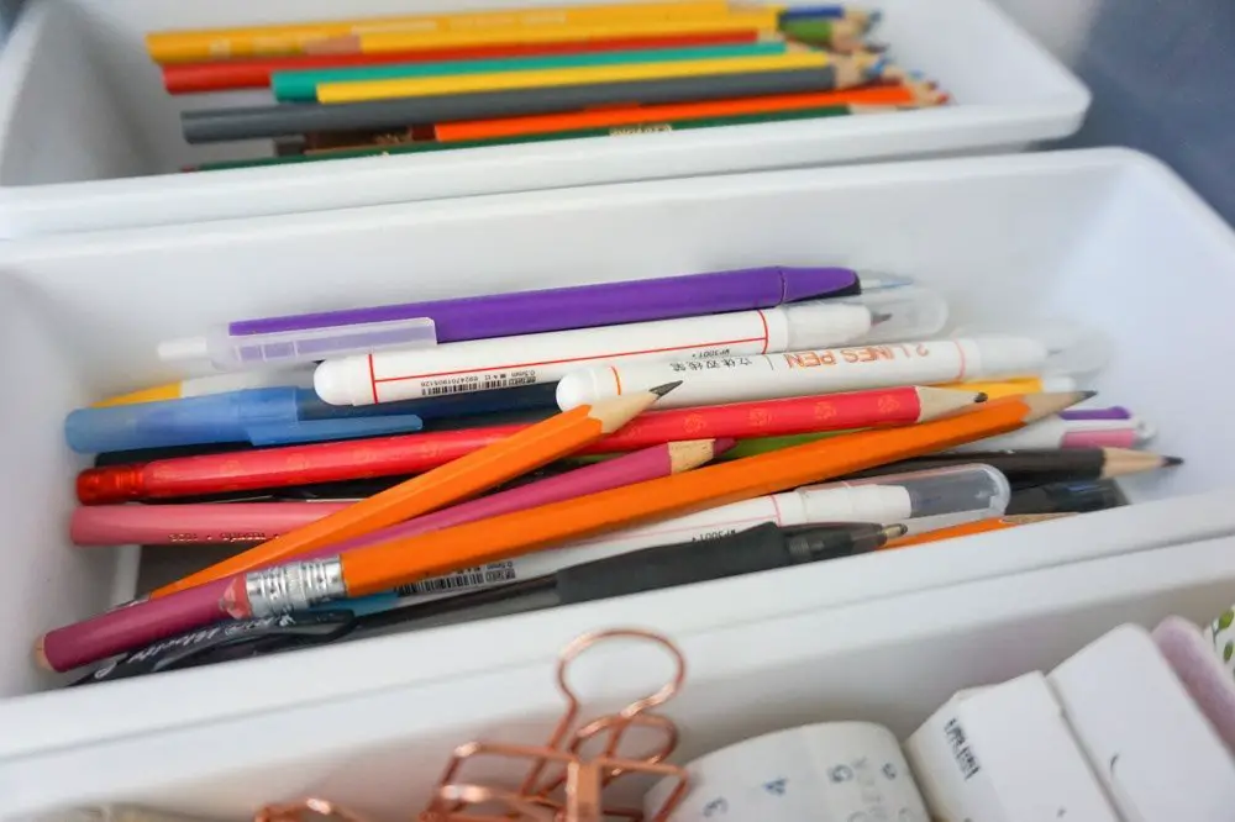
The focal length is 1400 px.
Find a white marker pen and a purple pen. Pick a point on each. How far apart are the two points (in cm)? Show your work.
White marker pen: pixel (625, 346), depth ≈ 28.5 cm
Purple pen: pixel (505, 316), depth ≈ 28.8 cm
Gap across the image ≈ 2.5 cm
Depth gap = 28.8 - 28.5 = 0.3 cm
Straight-line distance = sqrt(gap across the image^2 + depth gap^2) = sqrt(2.5^2 + 0.3^2) = 2.5 cm
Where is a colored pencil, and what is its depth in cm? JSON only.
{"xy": [485, 437], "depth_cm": 27.5}
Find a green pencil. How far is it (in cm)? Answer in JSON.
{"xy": [551, 136], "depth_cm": 32.3}
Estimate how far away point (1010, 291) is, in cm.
33.7
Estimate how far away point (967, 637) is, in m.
0.238
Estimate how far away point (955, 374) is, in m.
0.297
